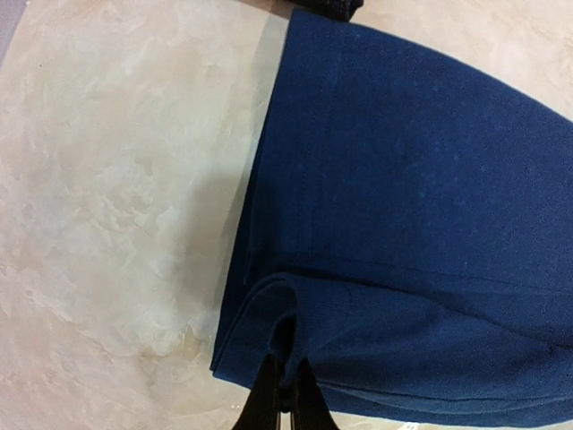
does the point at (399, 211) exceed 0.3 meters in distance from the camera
No.
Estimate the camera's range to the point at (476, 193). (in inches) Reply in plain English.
The point at (476, 193) lies at roughly 5.1 inches from the camera.
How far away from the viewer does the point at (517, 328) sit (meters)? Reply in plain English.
From where the picture was taken, the point at (517, 328) is about 0.129 meters away.
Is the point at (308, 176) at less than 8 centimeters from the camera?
No.
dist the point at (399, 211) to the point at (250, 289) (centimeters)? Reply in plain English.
The Euclidean distance from the point at (399, 211) to the point at (250, 289) measures 7.5 centimeters.
